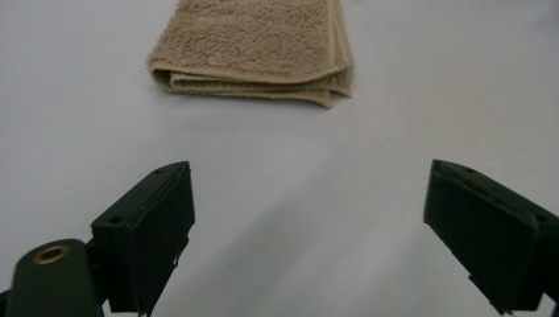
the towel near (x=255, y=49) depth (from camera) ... 19.3cm
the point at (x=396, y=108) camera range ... 19.6cm
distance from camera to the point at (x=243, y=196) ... 15.9cm
